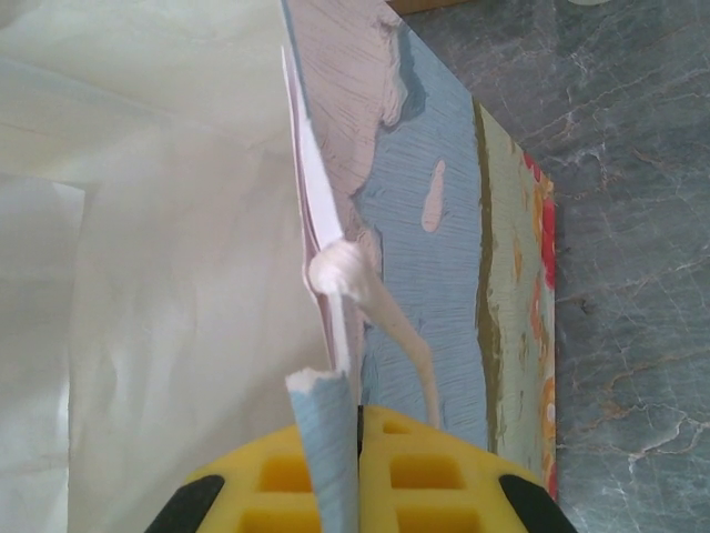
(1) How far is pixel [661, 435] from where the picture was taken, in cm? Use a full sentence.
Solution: The depth of pixel [661, 435] is 24.7 cm.
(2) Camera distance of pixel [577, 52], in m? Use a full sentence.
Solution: Seen from the camera, pixel [577, 52] lies at a depth of 0.302 m.
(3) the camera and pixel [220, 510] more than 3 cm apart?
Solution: yes
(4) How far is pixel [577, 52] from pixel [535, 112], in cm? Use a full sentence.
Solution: The segment joining pixel [577, 52] and pixel [535, 112] has a length of 4.8 cm.
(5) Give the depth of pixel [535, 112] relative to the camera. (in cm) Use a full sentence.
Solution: The distance between the lens and pixel [535, 112] is 31.1 cm.
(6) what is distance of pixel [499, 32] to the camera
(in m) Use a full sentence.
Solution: Pixel [499, 32] appears at a camera distance of 0.334 m.
